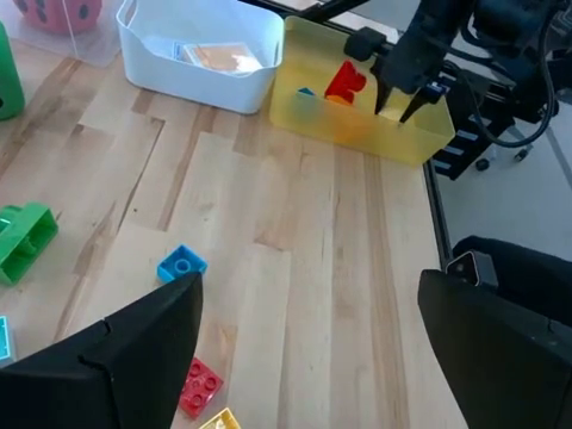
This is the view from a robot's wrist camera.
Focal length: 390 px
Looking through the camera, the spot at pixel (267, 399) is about 32.2 centimeters away.
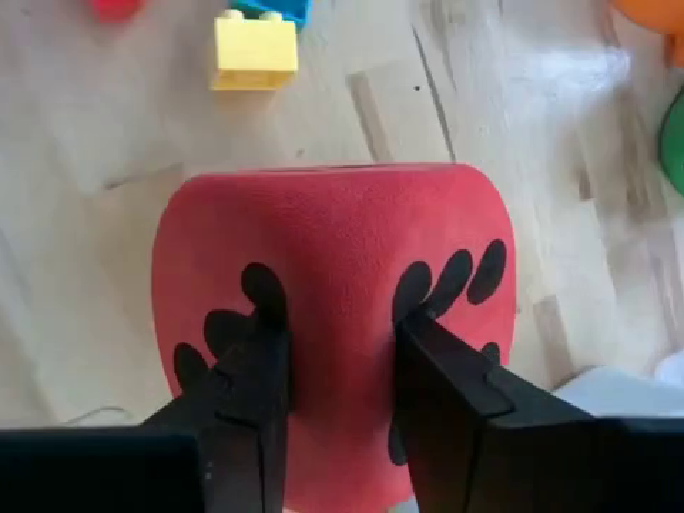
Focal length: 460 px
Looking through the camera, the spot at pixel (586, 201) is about 29.0 centimeters away.
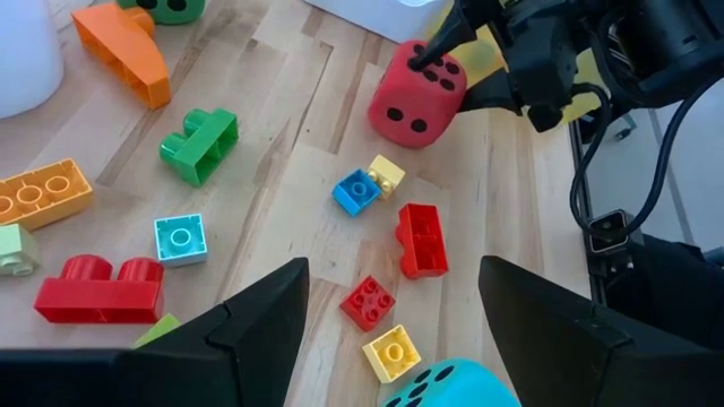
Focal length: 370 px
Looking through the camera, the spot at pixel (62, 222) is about 26.4 centimeters away.
